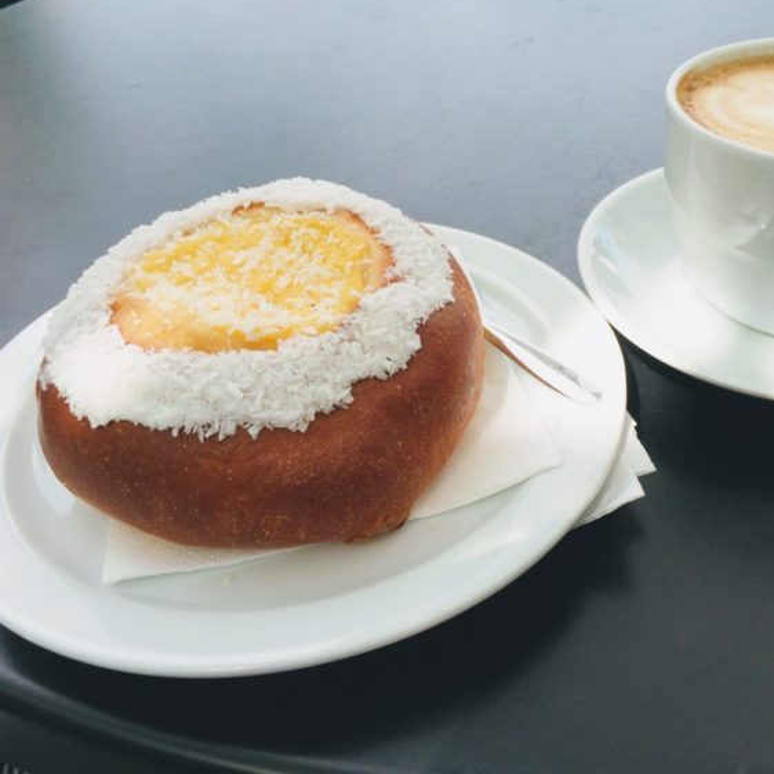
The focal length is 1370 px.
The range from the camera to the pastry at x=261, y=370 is 32.2cm.
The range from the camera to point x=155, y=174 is 49.6cm.
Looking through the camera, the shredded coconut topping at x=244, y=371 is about 32.1cm away.
